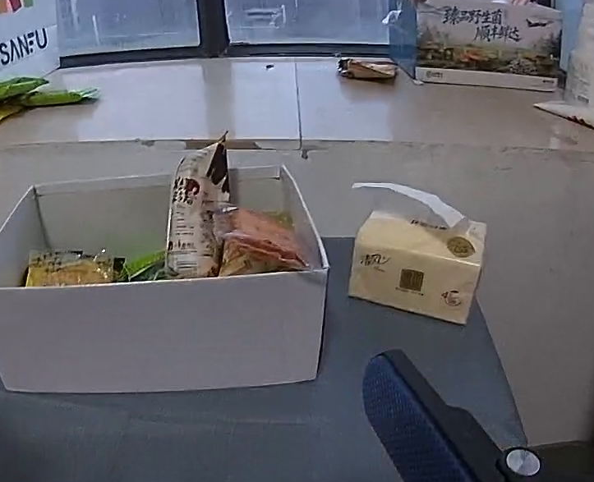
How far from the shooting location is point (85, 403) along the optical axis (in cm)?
39.8

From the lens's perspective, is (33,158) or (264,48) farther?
(264,48)

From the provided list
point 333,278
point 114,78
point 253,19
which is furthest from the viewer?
point 253,19

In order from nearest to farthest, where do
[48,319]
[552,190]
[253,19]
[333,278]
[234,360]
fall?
[48,319] < [234,360] < [333,278] < [552,190] < [253,19]

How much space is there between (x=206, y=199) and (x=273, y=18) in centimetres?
73.6

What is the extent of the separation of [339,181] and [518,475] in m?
0.56

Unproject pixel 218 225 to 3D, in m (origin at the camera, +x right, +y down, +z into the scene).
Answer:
(-0.076, -0.015, 0.485)

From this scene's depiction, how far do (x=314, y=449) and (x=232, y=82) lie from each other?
659 mm

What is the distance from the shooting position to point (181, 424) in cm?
39.0

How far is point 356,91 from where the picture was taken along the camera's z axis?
0.79 meters

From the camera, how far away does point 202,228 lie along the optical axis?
1.553 feet

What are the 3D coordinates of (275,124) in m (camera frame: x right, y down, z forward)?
(-0.025, -0.151, 0.651)

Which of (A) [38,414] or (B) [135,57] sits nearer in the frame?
(A) [38,414]

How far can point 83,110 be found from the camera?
28.63 inches

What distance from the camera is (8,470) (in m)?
0.32

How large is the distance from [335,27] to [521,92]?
1.476 feet

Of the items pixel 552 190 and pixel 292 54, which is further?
pixel 292 54

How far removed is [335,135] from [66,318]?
1.274ft

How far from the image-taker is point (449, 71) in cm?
84.7

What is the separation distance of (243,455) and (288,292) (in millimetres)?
132

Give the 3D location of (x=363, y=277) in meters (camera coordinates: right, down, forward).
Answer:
(0.070, 0.037, 0.527)

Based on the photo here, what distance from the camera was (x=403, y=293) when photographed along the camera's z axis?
517 millimetres

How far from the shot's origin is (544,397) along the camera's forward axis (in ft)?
2.73
